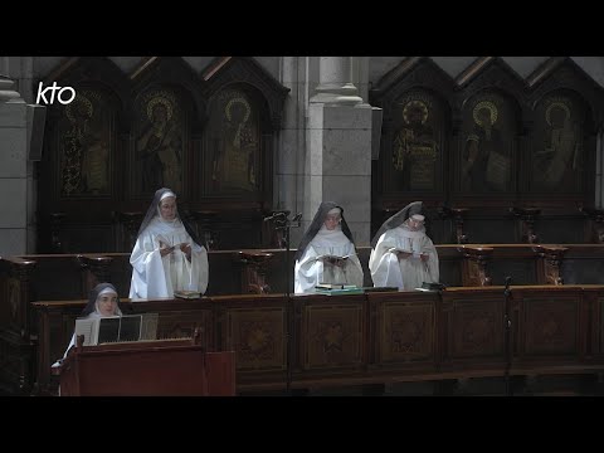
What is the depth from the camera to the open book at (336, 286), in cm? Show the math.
Opposite edges: (315, 286), (357, 287)
Actual span across the line of sight: about 38.4 cm
Span in pixels = sqrt((357 - 315)^2 + (287 - 286)^2) = 42 px
Focal length: about 1490 px
Distance = focal length * actual span / span in pixels = 1490 * 38.4 / 42 = 1362.3 cm
